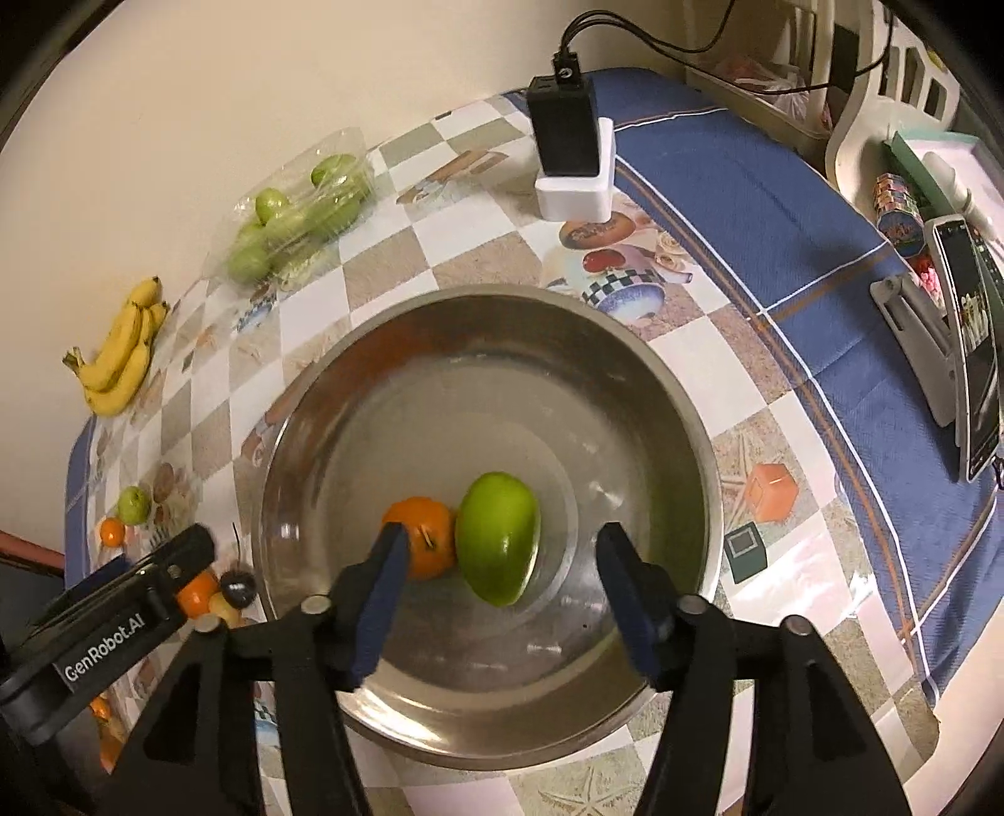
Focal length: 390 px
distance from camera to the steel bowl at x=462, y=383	21 cm
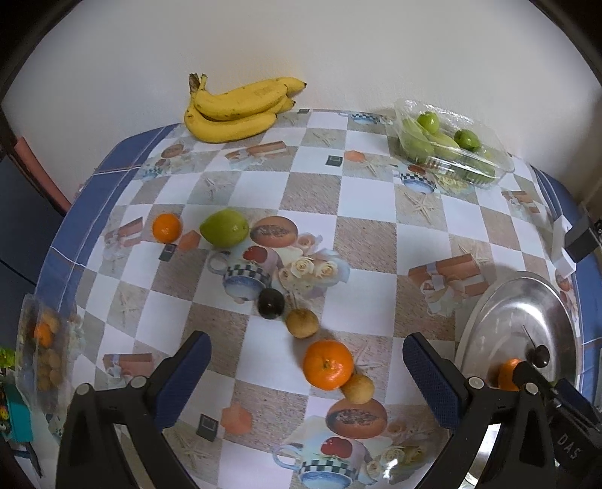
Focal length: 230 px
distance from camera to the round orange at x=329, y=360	16 cm
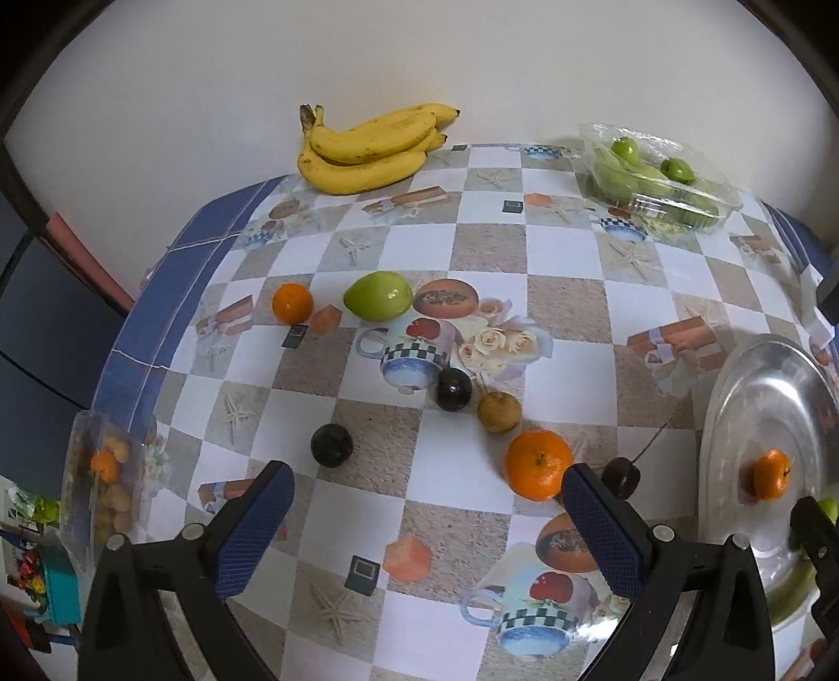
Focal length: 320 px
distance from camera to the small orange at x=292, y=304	26 cm
